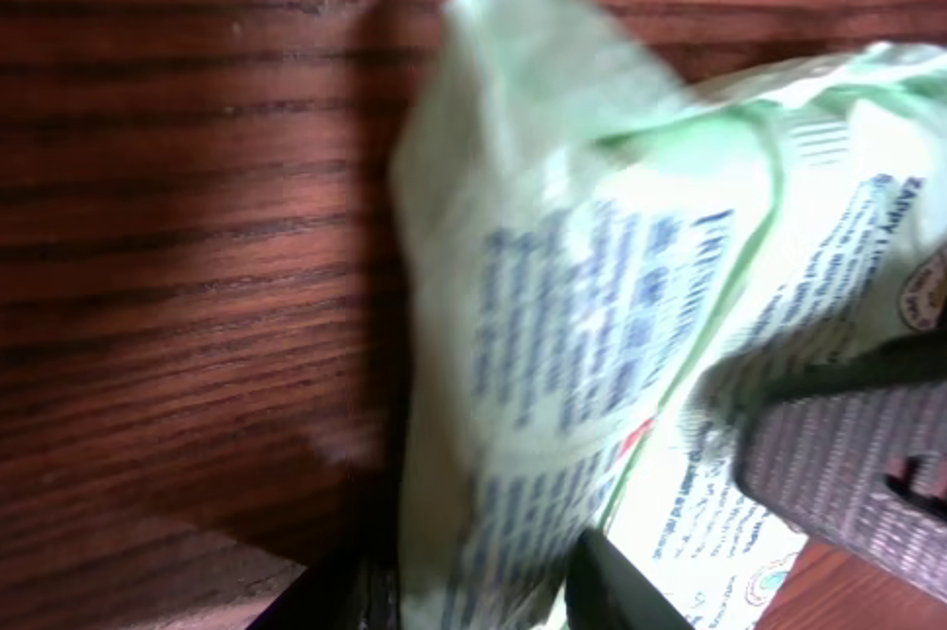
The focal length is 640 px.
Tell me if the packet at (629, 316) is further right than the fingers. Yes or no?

yes

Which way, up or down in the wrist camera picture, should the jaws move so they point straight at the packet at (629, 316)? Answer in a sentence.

In the wrist camera image, pointing straight at the packet at (629, 316) requires the gripper to move up.

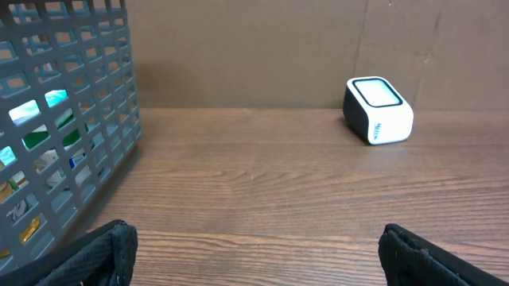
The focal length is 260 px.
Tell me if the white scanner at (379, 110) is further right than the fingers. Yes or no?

yes

